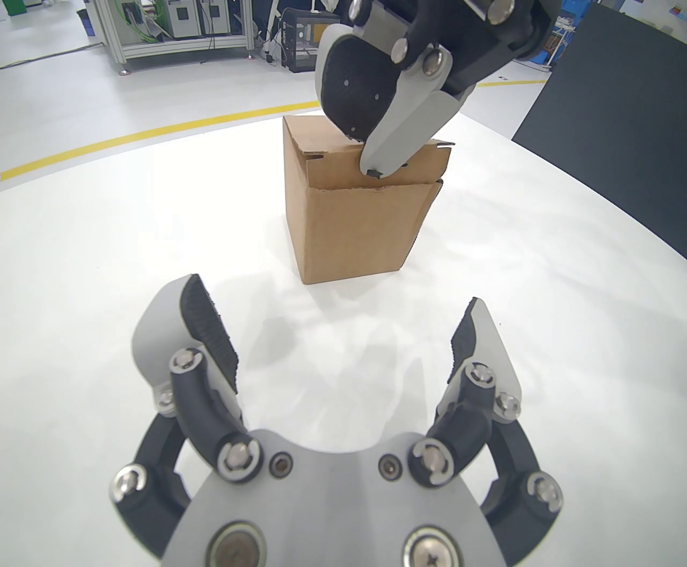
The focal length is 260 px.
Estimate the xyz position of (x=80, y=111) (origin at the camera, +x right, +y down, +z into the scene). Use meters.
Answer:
(-1.669, -1.154, 1.522)

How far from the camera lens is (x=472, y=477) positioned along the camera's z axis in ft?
0.44

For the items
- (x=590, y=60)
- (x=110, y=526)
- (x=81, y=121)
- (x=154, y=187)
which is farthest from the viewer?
(x=81, y=121)

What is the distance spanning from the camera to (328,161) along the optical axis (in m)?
0.13

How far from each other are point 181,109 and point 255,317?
6.948ft

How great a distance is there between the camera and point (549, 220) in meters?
0.28

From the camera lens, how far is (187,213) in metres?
0.22

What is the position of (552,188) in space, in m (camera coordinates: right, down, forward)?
(0.285, -0.130, 0.322)

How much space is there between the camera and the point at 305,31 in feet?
6.90

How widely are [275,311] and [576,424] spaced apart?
0.693 feet

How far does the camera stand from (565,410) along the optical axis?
15.8 centimetres

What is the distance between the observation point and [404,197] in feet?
0.50

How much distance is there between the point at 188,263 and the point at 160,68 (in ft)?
9.55

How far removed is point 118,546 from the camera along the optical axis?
100 mm

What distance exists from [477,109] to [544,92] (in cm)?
214.4

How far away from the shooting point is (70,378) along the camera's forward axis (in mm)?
137

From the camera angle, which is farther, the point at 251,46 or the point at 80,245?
the point at 251,46

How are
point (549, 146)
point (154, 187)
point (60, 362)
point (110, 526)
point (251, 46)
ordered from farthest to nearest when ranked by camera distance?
point (251, 46) → point (549, 146) → point (154, 187) → point (60, 362) → point (110, 526)

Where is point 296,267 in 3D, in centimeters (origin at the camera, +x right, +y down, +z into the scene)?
(-3.0, -1.6, 20.2)

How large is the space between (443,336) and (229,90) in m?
2.44

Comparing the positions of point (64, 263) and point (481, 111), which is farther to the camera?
point (481, 111)

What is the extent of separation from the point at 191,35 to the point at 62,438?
3.08 meters

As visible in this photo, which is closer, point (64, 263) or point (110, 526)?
point (110, 526)
